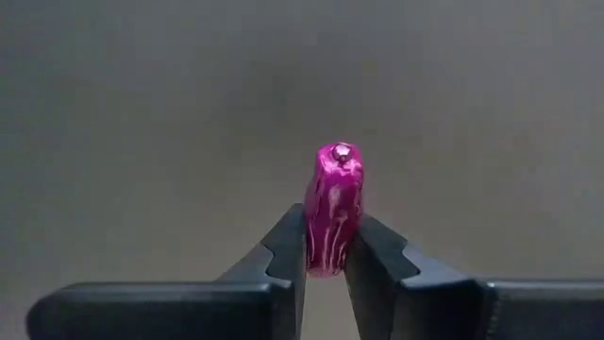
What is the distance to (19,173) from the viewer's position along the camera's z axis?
0.570 ft

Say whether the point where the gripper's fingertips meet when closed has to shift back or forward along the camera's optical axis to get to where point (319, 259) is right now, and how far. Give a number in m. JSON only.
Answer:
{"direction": "back", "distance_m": 0.020}

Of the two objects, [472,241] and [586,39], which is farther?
[472,241]

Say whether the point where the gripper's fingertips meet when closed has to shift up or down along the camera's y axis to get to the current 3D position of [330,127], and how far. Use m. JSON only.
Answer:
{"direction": "up", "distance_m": 0.041}

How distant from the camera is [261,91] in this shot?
0.506ft

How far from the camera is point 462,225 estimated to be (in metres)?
0.175

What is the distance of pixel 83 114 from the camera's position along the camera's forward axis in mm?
162

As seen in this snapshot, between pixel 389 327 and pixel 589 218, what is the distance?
181mm

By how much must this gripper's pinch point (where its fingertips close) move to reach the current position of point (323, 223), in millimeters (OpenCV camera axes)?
(-4, -4, -25)

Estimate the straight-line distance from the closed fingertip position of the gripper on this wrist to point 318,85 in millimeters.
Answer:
75

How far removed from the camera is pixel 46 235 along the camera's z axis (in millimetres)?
185

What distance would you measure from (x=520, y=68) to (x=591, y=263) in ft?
0.421

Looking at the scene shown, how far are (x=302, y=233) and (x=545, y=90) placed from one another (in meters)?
0.151

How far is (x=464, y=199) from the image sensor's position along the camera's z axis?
6.71 inches

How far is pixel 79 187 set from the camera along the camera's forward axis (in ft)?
0.576

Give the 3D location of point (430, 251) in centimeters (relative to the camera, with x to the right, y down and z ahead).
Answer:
(7.8, 4.8, 18.2)

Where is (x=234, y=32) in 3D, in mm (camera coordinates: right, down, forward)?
(-31, -66, 146)

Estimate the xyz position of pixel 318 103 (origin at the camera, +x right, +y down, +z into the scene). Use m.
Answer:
(0.009, -0.034, 0.155)

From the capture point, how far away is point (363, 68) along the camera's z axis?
150 millimetres

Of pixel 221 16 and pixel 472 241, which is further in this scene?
pixel 472 241

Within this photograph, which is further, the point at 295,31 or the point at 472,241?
the point at 472,241

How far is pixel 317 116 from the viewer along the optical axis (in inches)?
6.19

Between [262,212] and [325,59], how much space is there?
0.089 m

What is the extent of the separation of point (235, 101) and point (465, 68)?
0.378 ft

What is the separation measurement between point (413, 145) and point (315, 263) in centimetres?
9.9
